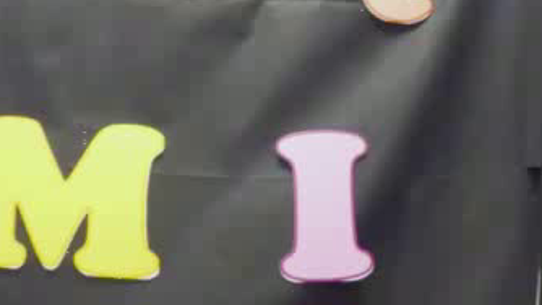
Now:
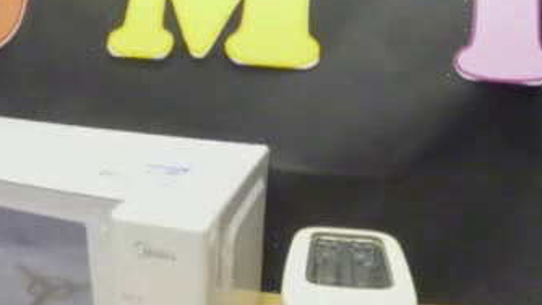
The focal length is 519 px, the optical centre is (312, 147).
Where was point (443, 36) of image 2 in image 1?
[269, 244]
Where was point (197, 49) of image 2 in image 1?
[48, 261]
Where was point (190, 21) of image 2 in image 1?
[40, 235]
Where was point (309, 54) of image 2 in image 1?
[149, 266]
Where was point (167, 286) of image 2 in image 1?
out of view
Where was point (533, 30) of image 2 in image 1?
[348, 232]
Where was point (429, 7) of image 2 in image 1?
[254, 219]
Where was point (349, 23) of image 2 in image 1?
[184, 236]
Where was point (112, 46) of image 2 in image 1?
out of view
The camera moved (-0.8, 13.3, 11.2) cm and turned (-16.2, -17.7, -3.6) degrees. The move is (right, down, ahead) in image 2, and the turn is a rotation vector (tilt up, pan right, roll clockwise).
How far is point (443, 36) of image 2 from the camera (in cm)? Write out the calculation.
Same point in image 1: (269, 244)
Lens distortion: too large to triangulate
Depth by eye ≈ 77.8 cm
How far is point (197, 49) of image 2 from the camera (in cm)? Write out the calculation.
Same point in image 1: (48, 261)
Lens distortion: too large to triangulate
Depth by eye ≈ 82.4 cm
